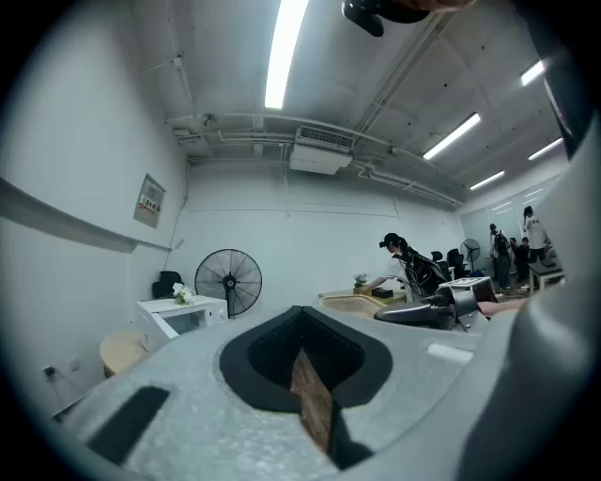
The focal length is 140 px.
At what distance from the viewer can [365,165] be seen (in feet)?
7.546

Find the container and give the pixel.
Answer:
[353,303]

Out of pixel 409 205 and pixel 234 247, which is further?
pixel 409 205

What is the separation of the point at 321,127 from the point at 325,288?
2.665 metres

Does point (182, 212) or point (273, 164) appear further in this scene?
point (273, 164)

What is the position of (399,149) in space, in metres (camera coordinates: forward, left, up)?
(1.888, -1.669, 1.486)

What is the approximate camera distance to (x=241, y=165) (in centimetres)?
230.3

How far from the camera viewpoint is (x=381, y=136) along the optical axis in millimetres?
2281

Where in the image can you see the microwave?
(183, 316)

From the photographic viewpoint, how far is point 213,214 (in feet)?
6.734

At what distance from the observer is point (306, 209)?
2474 mm

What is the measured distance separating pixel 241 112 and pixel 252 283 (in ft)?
7.097

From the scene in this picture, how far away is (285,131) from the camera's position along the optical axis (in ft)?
6.878

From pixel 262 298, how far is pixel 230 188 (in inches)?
73.31

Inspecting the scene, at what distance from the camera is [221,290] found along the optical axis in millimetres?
1509

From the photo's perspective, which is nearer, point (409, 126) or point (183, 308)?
point (183, 308)

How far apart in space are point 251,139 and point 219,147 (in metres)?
0.673

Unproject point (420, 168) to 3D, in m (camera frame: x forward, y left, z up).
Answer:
(2.966, -3.253, 1.884)

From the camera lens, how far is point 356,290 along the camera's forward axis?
171.9 cm
